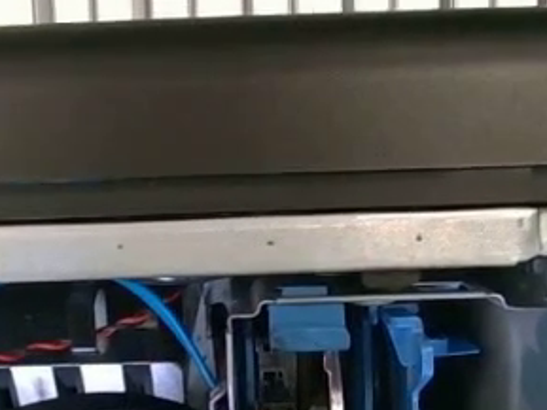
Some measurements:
The blue bracket at (402, 393) sits 190 mm from the camera.
From where the picture was taken, point (63, 165) is about 138 mm away.
As far as I can tell, point (154, 327) is 210 mm from the camera.
The camera is separated from point (158, 365) by 213 mm.
The real-world distance between the blue bracket at (402, 393) and point (84, 182) is approximately 100 mm.
distance from point (158, 365) to point (443, 84) is roughly 118 mm
Of point (14, 310) and point (443, 84), the camera is farther from point (14, 310).
Measured in 3D, the distance from point (14, 310) to point (154, 327) is 40 mm.
